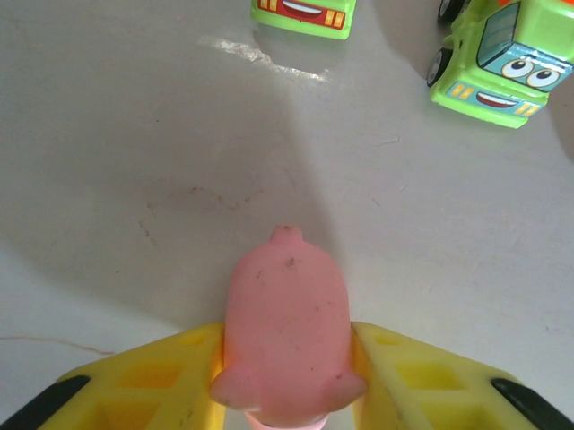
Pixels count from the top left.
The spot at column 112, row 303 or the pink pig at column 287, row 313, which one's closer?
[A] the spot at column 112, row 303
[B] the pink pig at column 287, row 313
[B]
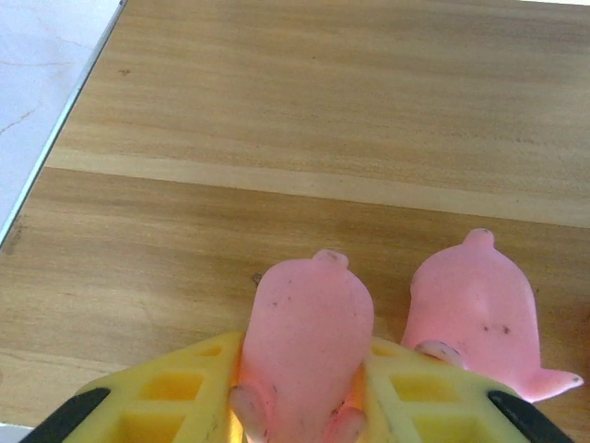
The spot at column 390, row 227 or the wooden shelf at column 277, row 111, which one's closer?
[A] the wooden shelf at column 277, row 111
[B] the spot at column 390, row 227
[B]
